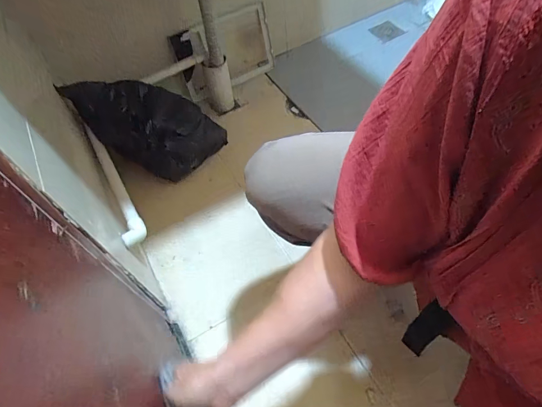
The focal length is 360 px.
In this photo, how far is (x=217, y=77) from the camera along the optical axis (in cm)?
109.2

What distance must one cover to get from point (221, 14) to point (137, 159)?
1.764ft

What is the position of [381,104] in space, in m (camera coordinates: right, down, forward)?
(0.091, -0.082, 0.296)

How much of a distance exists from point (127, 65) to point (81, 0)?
24.9cm

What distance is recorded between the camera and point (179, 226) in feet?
3.027

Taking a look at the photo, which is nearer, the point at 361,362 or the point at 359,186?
the point at 359,186

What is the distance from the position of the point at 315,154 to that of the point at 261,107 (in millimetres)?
742

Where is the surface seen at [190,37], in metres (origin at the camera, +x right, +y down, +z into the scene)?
(-0.241, -0.496, 1.075)

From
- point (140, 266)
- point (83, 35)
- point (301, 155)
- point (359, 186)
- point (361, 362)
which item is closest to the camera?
point (359, 186)

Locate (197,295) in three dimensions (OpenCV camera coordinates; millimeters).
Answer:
(-172, 216, 838)

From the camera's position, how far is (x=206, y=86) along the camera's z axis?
1.123 meters

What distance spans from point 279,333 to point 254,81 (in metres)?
1.003

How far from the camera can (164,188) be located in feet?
3.218

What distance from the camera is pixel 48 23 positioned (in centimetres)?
114.3

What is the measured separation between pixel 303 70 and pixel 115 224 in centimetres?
94.0

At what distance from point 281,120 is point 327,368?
806mm

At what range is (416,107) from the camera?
237mm

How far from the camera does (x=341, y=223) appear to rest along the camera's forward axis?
32.0 cm

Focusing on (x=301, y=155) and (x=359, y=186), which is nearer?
(x=359, y=186)

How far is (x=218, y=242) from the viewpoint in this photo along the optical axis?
0.887m

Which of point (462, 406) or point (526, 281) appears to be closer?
point (526, 281)

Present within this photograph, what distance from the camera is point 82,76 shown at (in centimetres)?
132.2

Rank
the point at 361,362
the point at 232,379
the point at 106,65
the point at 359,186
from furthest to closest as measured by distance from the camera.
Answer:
the point at 106,65, the point at 361,362, the point at 232,379, the point at 359,186
